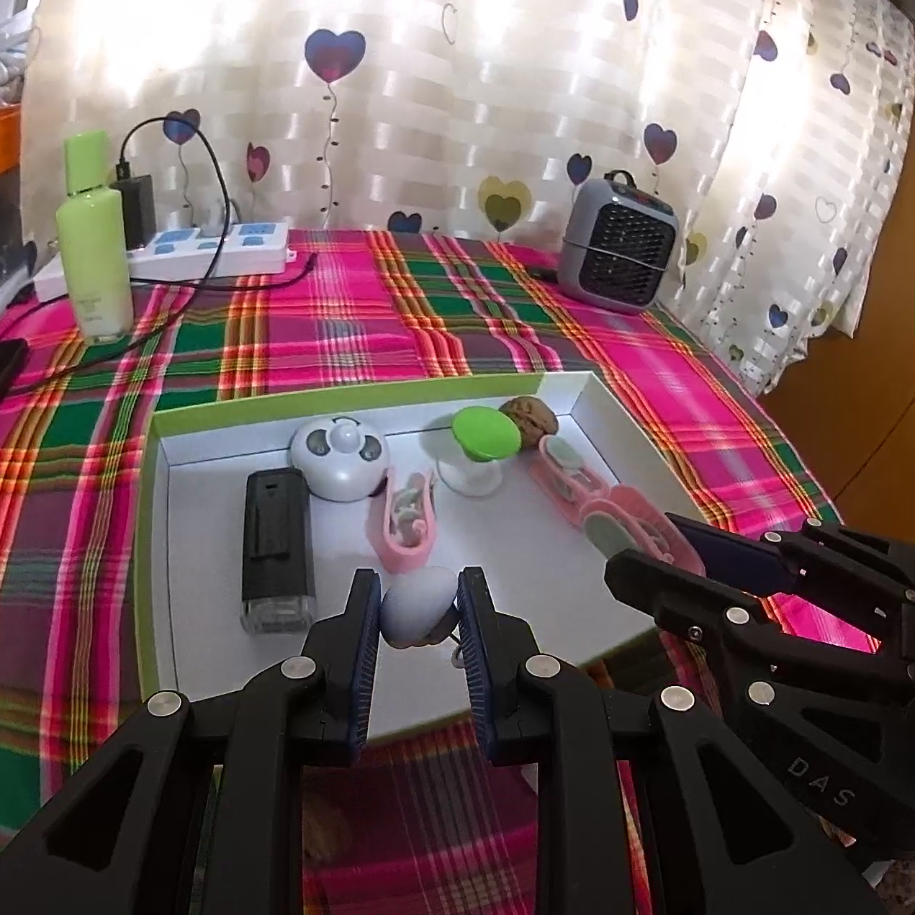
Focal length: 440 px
Tell me the distance from the camera to the walnut. Answer in centimeters. Leave out the unit. Answer: 9.4
Which is nearer in depth, the green-walled white box or the power strip? Answer: green-walled white box
Farther one, the small grey heater or the round white gadget? Answer: small grey heater
How wide is the round white gadget from the gripper's point of view in centimeters? Leave out the unit. Answer: 4.4
Find the depth of the green bottle. Answer in centimeters. Leave out the unit. Answer: 20.1
